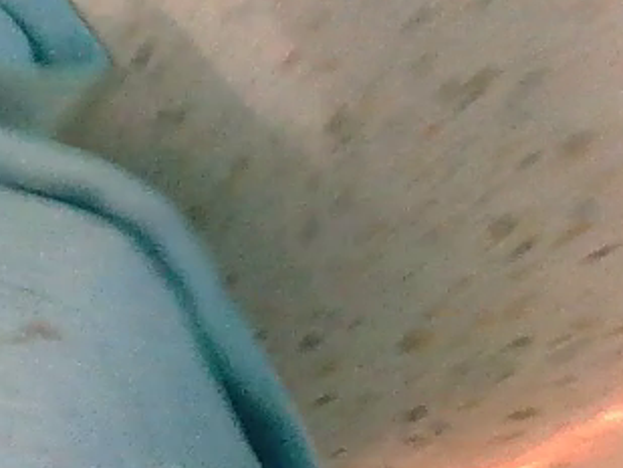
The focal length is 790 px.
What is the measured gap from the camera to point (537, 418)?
3.92 inches

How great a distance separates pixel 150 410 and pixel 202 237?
26 millimetres

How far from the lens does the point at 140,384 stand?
10.8 centimetres

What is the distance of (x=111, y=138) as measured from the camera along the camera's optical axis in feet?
0.326

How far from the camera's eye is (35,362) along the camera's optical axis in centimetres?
11.1

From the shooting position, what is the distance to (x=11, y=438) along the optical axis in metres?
0.117

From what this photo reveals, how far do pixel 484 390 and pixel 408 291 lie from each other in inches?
0.66

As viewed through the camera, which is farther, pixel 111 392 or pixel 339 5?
pixel 111 392

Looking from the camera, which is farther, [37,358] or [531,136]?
[37,358]

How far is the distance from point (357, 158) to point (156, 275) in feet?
0.099

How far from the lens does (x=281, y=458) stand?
104mm

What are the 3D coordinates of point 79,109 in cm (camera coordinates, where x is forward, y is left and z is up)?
(9.9, 2.8, 1.5)

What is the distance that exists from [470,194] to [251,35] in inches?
1.20

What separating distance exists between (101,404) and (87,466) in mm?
12

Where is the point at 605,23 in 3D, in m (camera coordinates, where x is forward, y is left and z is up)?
(0.082, -0.030, 0.021)

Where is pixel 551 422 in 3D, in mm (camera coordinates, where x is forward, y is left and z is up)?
(99, -31, -24)

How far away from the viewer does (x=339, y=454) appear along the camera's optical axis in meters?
0.108

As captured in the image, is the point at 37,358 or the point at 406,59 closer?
the point at 406,59

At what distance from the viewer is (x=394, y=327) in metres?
0.100

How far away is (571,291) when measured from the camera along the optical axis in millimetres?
93

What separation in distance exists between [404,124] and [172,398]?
0.159 ft
